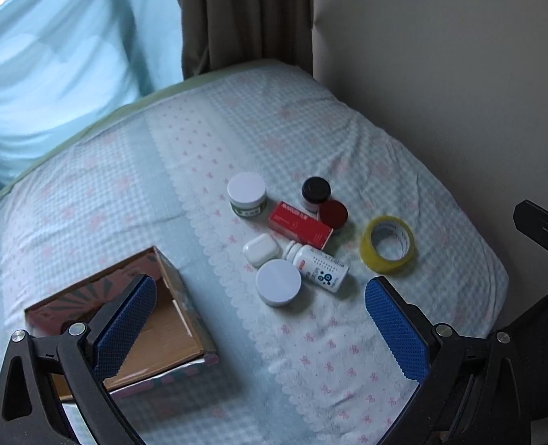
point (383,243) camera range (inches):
16.8
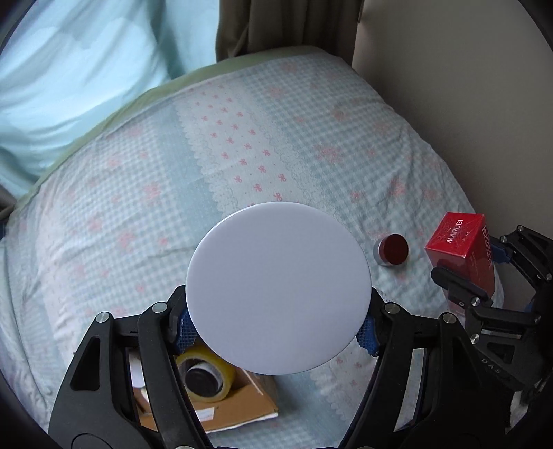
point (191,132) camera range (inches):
16.3
